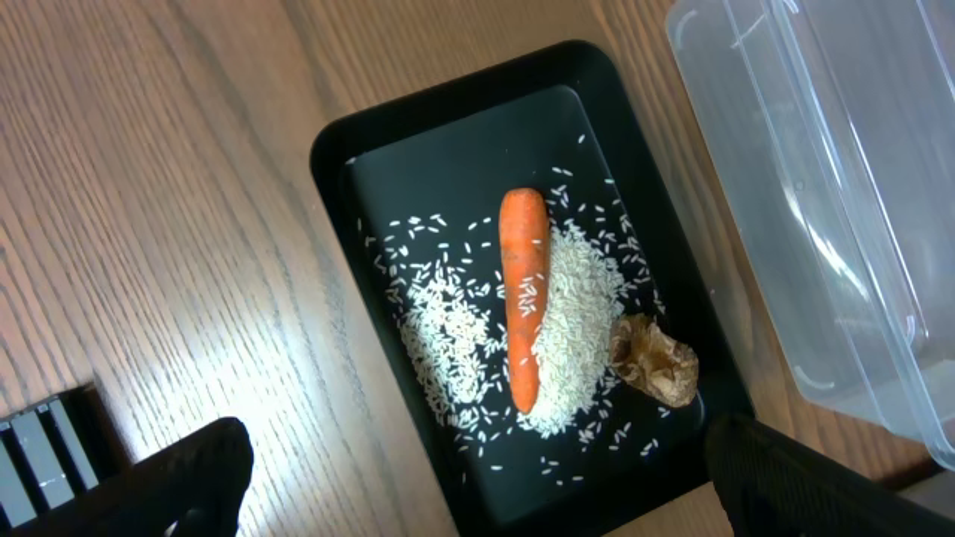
How wide does the hand have to open to take the carrot?
=> about 1.0 in
The black tray @ x=423, y=157 from the carrot @ x=525, y=228, distance?
=> about 3.2 in
what length is the carrot
=> about 5.4 in
Say the depth of the black tray.
=> about 12.1 in
